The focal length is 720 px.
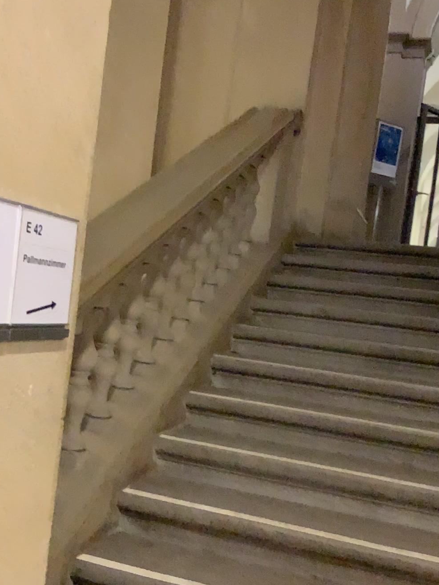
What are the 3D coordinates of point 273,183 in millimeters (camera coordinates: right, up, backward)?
(367, 746, -4967)

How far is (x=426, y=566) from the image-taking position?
2.35 meters

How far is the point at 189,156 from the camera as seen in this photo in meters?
3.81

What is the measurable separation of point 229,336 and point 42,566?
2509mm

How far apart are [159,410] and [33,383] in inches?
68.2

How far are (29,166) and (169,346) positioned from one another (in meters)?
2.18

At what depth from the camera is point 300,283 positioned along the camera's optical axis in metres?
4.51

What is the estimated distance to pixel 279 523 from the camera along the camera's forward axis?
2.51 meters

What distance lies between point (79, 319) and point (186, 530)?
867 millimetres

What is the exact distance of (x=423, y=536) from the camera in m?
2.49

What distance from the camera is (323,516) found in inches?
102

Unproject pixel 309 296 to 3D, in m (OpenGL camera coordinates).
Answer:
(0.54, -0.03, -4.31)

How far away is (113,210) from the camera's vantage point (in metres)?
2.98

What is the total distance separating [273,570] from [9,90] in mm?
1837

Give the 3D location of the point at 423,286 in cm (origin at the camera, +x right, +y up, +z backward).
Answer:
(121, 3, -428)

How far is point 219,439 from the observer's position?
9.96 feet

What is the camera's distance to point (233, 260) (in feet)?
13.8

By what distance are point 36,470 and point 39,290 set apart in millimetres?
371
